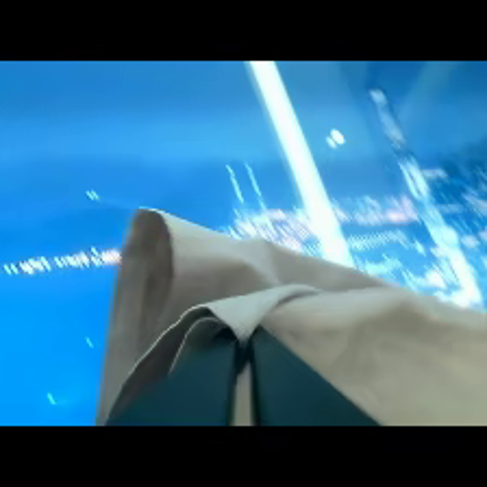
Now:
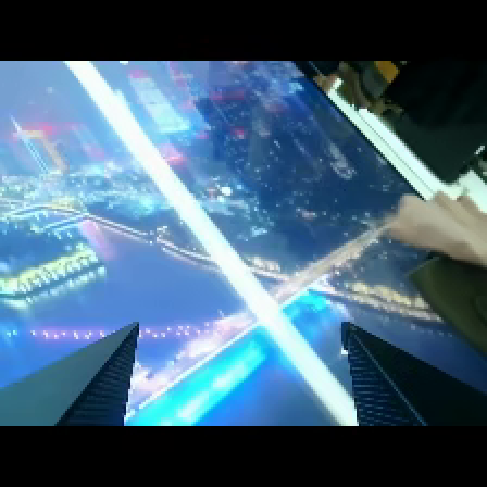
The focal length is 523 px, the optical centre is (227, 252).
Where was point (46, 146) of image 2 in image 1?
out of view
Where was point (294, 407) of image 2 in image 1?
out of view
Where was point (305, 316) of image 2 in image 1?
out of view
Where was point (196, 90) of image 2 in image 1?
out of view
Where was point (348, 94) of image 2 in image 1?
out of view
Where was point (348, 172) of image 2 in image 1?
out of view
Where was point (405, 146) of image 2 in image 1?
out of view
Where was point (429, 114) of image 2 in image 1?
out of view
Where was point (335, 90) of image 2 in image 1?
out of view
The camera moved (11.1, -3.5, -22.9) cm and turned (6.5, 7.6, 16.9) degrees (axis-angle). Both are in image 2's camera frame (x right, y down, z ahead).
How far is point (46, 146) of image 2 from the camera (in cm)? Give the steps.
Match in image 1: out of view, so can't triangulate
Depth by eye ≈ 75.5 cm
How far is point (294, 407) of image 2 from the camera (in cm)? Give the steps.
Match in image 1: out of view, so can't triangulate
Depth by eye ≈ 63.7 cm
